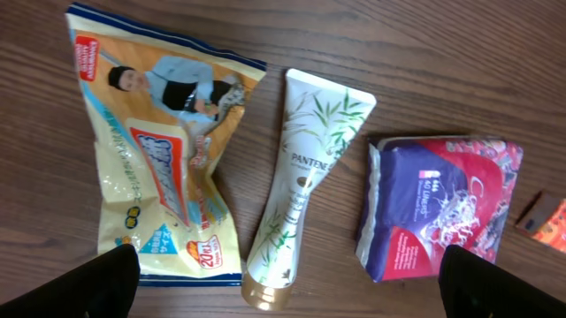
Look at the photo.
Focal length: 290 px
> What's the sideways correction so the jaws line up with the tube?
3.7 cm to the right to line up with the tube.
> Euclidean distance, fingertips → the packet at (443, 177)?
19.1 cm from the fingertips.
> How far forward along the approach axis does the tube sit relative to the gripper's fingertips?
Roughly 15.7 cm.
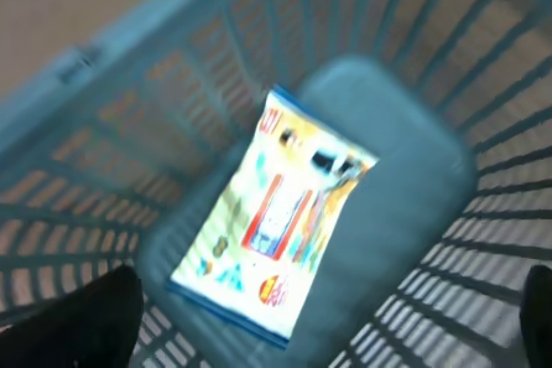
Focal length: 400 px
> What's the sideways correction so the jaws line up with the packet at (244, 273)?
8.1 cm to the left to line up with the packet.
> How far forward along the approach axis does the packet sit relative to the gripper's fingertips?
Roughly 23.8 cm.
